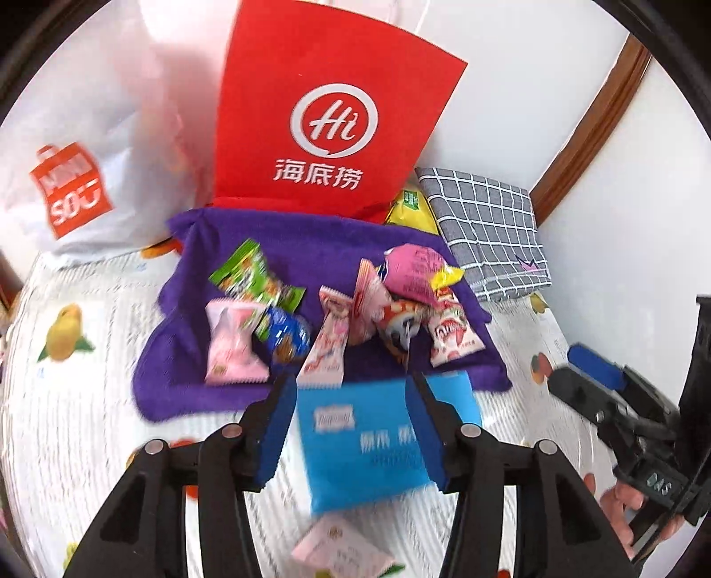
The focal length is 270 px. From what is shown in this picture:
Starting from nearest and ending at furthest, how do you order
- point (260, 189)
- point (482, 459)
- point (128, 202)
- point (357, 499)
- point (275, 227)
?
1. point (482, 459)
2. point (357, 499)
3. point (128, 202)
4. point (260, 189)
5. point (275, 227)

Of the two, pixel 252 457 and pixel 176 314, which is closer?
pixel 252 457

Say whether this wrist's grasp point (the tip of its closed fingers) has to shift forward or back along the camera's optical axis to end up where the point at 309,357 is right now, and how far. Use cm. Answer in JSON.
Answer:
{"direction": "forward", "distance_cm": 8.6}

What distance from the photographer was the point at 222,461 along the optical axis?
0.06m

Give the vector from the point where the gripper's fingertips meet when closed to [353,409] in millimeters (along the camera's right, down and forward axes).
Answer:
(3, 32, 43)

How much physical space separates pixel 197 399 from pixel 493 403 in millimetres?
312

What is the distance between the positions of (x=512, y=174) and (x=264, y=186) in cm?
52.7

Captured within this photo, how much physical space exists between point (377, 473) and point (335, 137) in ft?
0.95

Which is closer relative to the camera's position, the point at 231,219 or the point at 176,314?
the point at 176,314

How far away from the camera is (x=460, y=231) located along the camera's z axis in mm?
370

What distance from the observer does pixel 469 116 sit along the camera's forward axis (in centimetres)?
34.4

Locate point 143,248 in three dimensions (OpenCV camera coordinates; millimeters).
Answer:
(-237, -70, 243)

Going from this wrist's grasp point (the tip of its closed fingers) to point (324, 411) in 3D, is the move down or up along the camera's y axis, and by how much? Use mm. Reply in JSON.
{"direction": "down", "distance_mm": 31}

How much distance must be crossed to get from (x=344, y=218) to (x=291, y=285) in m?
0.11

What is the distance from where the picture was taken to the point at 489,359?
0.28 meters

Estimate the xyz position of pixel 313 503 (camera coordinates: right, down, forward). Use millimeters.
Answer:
(-22, 117, 134)

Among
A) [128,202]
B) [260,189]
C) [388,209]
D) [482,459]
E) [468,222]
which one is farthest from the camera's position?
[468,222]

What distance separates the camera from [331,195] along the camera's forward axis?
0.30 meters

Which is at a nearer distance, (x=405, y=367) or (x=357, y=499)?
(x=357, y=499)

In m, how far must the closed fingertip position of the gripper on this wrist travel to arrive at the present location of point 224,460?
0.08

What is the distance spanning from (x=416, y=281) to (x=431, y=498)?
0.21 m

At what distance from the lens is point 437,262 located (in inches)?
11.29

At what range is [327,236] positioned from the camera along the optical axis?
32.7cm

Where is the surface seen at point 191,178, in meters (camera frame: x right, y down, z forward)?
(-0.176, -0.144, 0.241)

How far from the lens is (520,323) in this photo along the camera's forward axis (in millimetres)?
397

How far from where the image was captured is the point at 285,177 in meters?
0.26

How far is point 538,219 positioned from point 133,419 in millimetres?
844
